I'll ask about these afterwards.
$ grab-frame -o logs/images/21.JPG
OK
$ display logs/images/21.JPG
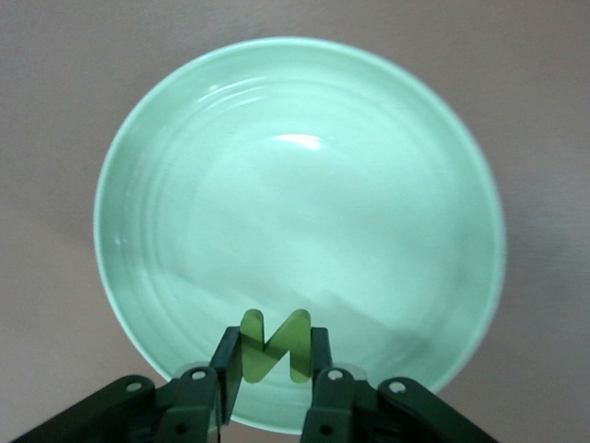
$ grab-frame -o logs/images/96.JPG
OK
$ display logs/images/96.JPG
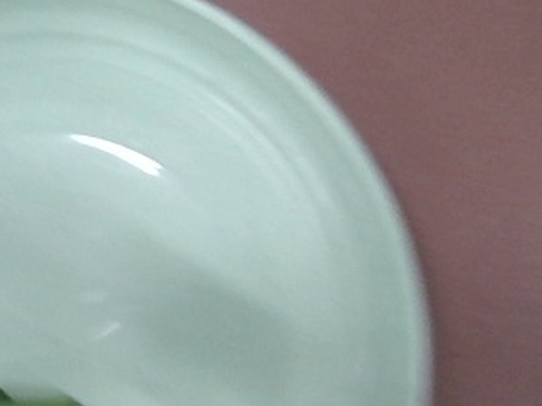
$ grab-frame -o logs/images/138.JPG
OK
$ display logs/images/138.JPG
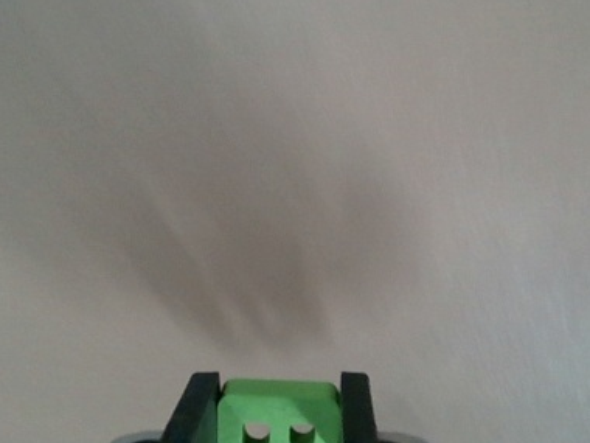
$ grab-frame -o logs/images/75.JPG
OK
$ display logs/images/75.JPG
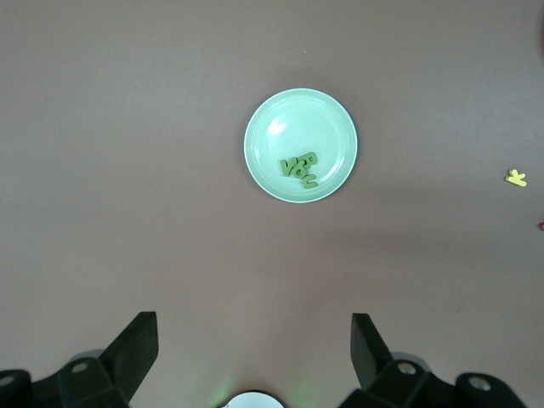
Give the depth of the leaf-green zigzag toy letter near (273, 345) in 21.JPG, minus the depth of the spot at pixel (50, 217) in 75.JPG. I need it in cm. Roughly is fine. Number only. -53
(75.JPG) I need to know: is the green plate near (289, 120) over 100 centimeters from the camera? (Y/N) N
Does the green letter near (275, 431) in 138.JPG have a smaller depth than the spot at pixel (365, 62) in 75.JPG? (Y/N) Y
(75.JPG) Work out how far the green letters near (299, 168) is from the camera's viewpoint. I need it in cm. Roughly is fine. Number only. 60
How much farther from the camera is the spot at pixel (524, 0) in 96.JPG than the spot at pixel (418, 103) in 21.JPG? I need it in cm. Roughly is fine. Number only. 4
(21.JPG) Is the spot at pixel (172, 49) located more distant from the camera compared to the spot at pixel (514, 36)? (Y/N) Y
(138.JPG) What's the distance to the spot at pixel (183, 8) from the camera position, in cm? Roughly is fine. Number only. 18
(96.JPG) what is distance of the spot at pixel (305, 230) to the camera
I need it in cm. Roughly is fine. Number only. 19
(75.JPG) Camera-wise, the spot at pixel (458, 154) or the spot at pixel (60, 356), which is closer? spot at pixel (458, 154)
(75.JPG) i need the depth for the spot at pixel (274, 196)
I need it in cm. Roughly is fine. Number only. 60
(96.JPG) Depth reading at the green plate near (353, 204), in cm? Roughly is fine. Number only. 18
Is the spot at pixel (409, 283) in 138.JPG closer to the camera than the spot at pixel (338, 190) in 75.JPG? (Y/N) Y
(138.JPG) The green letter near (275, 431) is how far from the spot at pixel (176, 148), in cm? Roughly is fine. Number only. 9
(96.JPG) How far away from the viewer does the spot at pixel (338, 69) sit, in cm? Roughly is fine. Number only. 19
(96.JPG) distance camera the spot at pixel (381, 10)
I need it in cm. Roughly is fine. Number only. 19
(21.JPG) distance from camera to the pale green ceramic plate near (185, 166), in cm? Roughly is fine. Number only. 19
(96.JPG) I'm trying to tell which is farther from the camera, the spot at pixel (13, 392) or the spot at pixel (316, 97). spot at pixel (13, 392)
